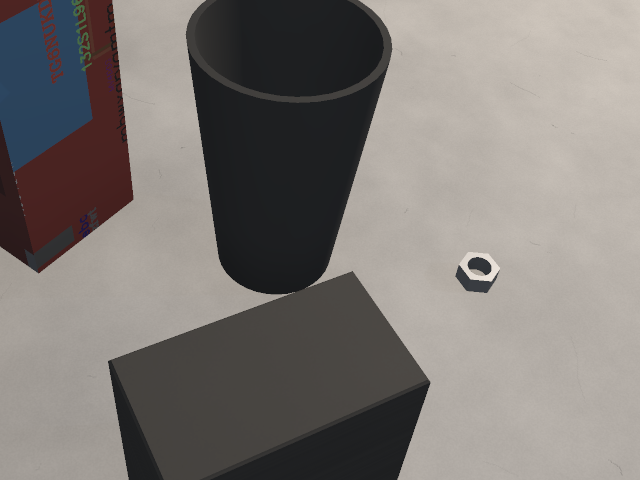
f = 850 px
i need the depth for pixel column 377, row 144
In metres, please.
0.437 m

i need the depth for the cup at column 283, row 141
In metres, please.
0.289 m

i need the depth for the nut at column 481, row 265
In metres, please.
0.383 m

i need the depth for pixel column 102, row 423
In metres, please.
0.319 m

i need the depth for pixel column 434, row 204
In metres, please.
0.412 m

i need the depth for pixel column 353, row 77
In metres, please.
0.331 m

In this picture, how far from the camera is pixel column 16, row 409 (metres)?
0.320 m

